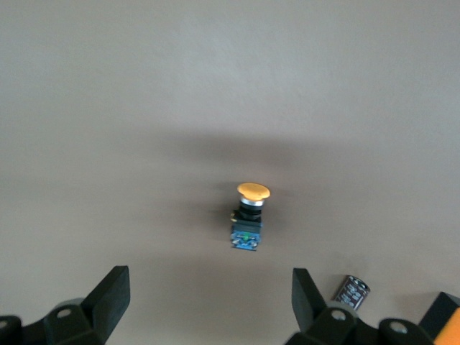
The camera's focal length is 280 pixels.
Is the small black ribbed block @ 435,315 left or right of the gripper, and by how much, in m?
0.290 m right

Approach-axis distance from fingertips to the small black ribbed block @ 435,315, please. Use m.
about 0.192 m

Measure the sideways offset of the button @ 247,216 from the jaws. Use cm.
3.1 cm right

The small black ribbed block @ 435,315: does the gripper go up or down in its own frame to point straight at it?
down

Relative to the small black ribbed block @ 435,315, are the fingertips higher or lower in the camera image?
higher

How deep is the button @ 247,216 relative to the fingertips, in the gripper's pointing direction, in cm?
about 17.0 cm

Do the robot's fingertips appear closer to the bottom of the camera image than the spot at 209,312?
no

